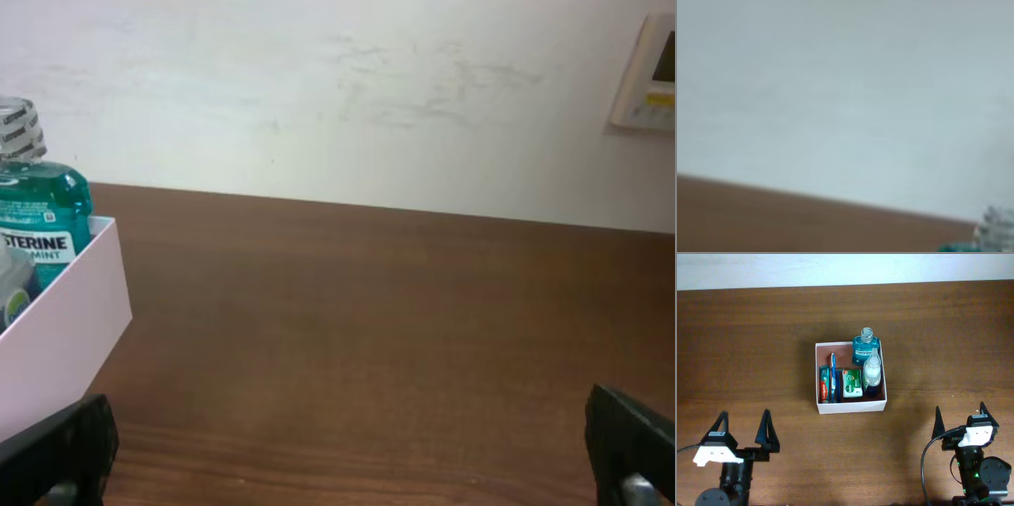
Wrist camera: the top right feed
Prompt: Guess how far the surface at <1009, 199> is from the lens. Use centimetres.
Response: Roughly 84.5 centimetres

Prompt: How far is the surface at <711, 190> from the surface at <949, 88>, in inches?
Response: Roughly 14.4 inches

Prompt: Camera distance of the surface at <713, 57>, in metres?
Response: Roughly 0.608 metres

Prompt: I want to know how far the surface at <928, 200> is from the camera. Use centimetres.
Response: Roughly 80.2 centimetres

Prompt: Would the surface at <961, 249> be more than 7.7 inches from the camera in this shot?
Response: Yes

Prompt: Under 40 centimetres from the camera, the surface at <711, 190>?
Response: No

